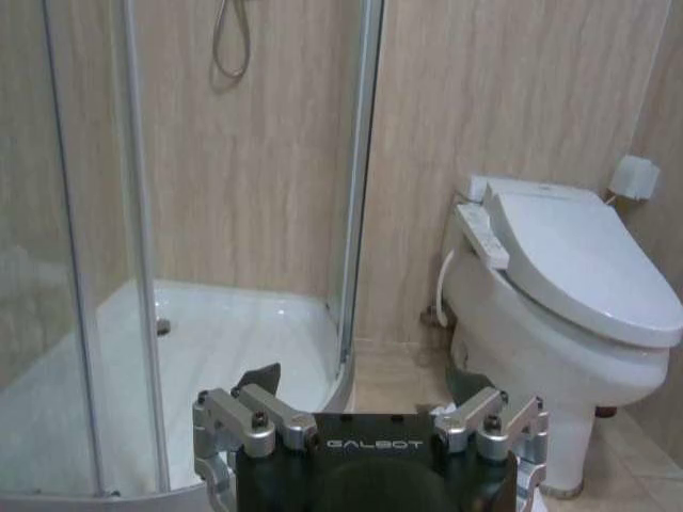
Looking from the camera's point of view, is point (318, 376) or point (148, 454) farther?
point (318, 376)

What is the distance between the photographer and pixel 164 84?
1.220 meters

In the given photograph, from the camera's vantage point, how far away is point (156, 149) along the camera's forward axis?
1266 millimetres

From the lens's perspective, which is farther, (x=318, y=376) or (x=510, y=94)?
(x=510, y=94)

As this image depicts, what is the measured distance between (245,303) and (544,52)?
134.5 cm

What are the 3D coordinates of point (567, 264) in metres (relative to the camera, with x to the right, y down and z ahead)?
(0.566, 0.008, 0.901)

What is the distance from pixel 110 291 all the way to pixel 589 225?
47.32 inches

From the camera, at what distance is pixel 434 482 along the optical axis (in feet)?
0.427

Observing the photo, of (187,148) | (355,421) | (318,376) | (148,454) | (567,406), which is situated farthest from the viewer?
(187,148)

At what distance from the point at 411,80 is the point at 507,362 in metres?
0.806

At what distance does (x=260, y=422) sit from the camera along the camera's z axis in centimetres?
14.7

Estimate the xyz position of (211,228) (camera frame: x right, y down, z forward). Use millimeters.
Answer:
(-531, -91, 1345)

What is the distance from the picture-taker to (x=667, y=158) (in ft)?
4.141

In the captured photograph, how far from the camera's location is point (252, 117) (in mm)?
1265

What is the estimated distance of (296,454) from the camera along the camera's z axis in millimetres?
142

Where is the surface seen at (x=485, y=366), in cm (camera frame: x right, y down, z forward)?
(43.5, 25.5, 111.1)

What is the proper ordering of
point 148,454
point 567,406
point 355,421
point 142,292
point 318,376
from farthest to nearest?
point 318,376 > point 567,406 > point 148,454 > point 142,292 > point 355,421

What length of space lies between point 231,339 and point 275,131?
1.925 feet

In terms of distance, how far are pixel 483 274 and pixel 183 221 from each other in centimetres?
109.2

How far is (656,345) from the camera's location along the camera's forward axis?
29.95 inches

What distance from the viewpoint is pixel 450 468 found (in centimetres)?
13.5

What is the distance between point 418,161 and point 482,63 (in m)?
0.352

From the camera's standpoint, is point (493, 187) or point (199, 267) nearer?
point (493, 187)
